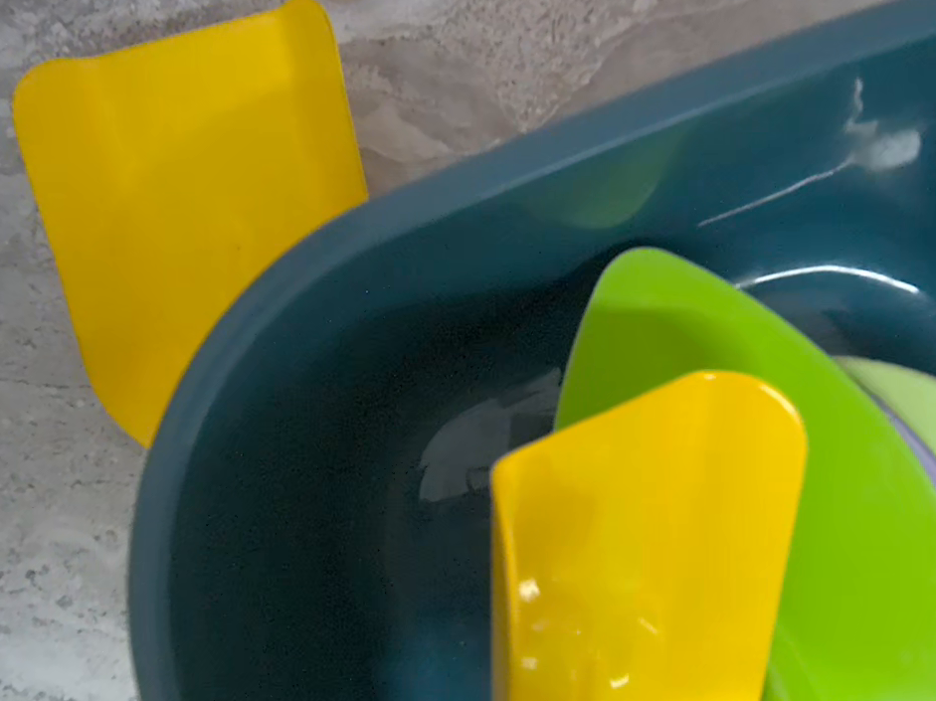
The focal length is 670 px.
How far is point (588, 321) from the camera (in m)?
0.11
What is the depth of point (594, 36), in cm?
14.6
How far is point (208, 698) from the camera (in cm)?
9.0
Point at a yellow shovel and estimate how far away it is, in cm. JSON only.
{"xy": [191, 155], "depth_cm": 13.8}
